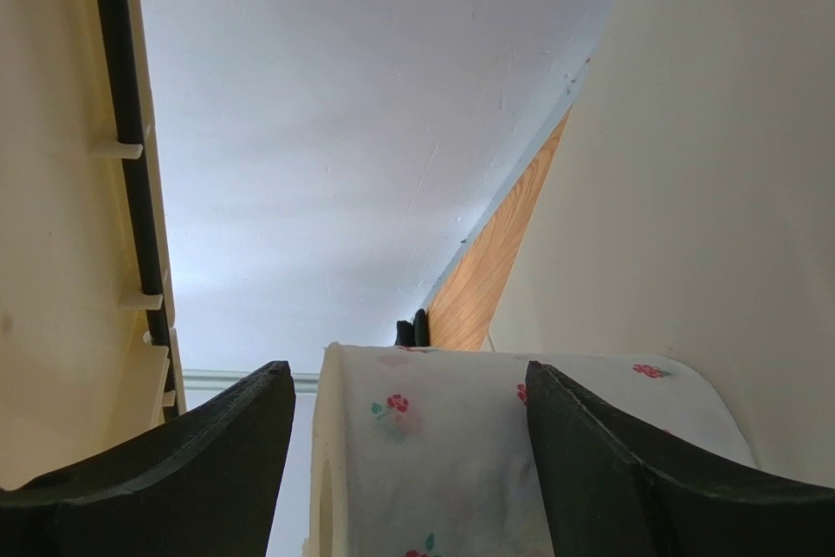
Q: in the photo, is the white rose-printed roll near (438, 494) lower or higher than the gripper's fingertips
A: lower
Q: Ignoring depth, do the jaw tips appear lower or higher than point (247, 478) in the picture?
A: higher
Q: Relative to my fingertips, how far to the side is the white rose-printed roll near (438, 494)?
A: right 6 mm
